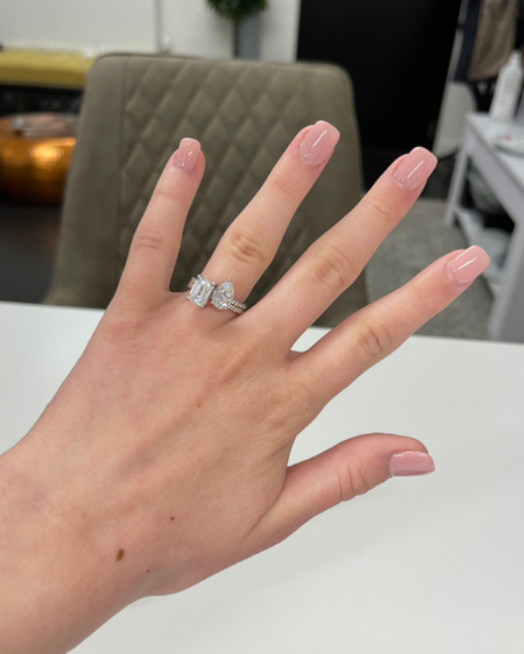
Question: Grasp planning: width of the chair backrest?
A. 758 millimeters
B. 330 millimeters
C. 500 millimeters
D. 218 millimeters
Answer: C

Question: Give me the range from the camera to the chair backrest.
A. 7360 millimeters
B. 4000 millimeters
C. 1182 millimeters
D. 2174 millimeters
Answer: C

